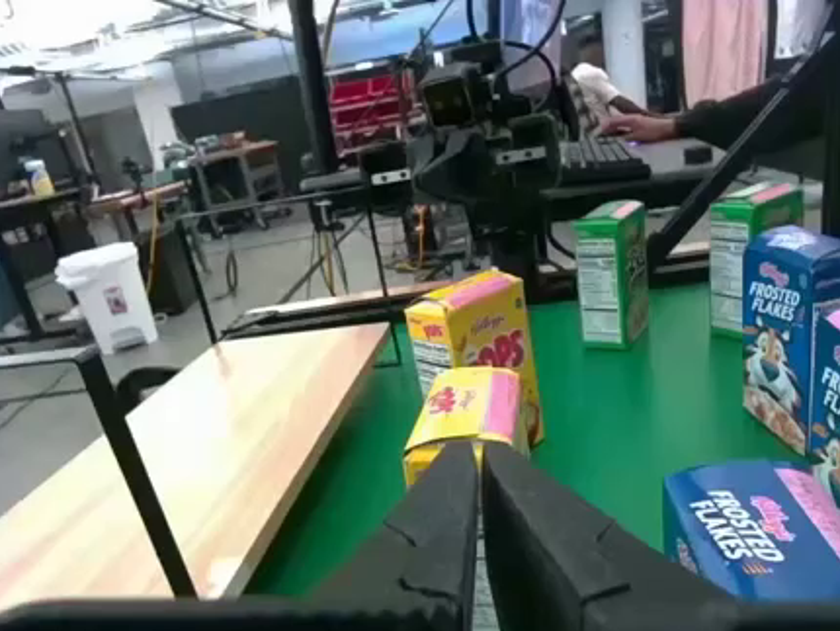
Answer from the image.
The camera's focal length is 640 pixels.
**To sit in the horizontal centre of the image, should the wooden board seen at (233, 426) move right or left?**
Right.

**To place the wooden board seen at (233, 426) at the blue cereal box seen at (811, 272), which direction across the image would it travel, left or right?**
Right.

**in this photo, which way does the yellow box seen at (467, 325) have to slide to end up at the wooden board seen at (233, 426): right or left?**
Left.

**Would moving the gripper ahead by 11 cm leave its fingertips short of the blue cereal box seen at (811, 272)?**
Yes.

